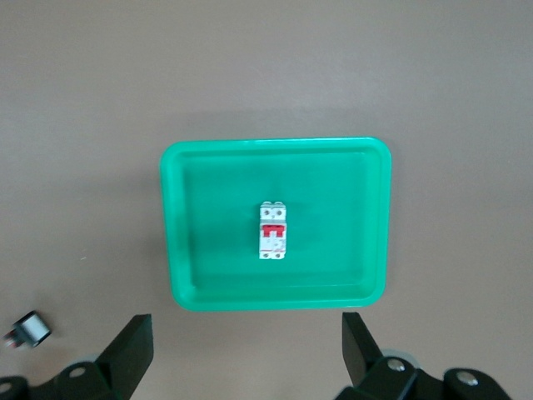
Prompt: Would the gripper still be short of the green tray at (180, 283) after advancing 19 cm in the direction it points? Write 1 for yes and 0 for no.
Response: 1

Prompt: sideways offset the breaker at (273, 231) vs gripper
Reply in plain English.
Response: The lateral offset of the breaker at (273, 231) from the gripper fingertips is 2.0 cm to the right.

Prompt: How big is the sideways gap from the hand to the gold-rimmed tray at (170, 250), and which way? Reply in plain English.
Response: I can't answer that: there isn't a gold-rimmed tray in the photo.

